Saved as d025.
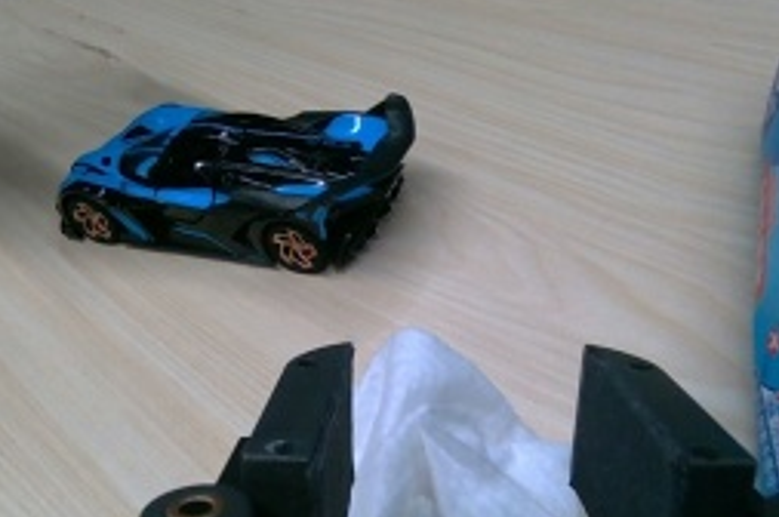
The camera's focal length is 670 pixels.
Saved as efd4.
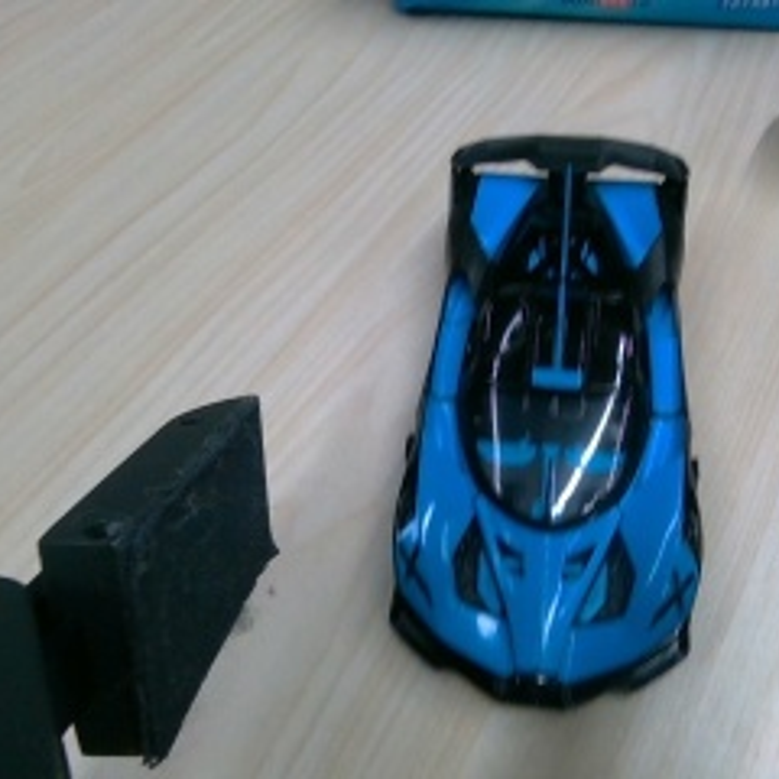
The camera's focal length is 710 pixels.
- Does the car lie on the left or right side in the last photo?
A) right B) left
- A
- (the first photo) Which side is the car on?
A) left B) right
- A
